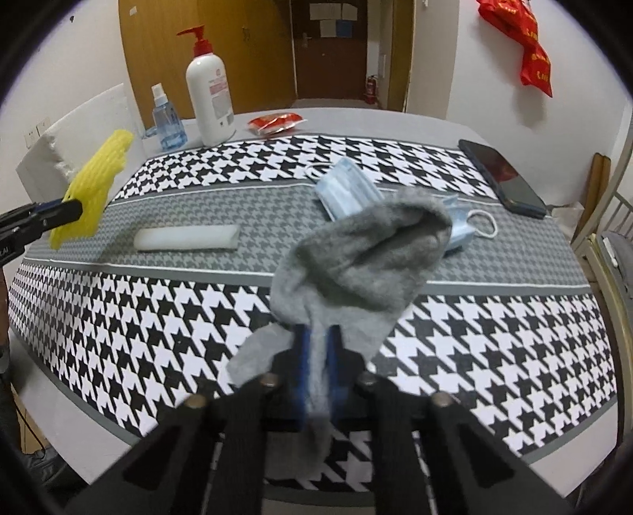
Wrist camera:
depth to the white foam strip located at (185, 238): 17.5 centimetres.
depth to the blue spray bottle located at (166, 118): 28.6 centimetres.
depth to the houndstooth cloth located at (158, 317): 14.1 centimetres.
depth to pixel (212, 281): 15.8 centimetres.
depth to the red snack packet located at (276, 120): 29.0 centimetres.
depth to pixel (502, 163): 24.7 centimetres.
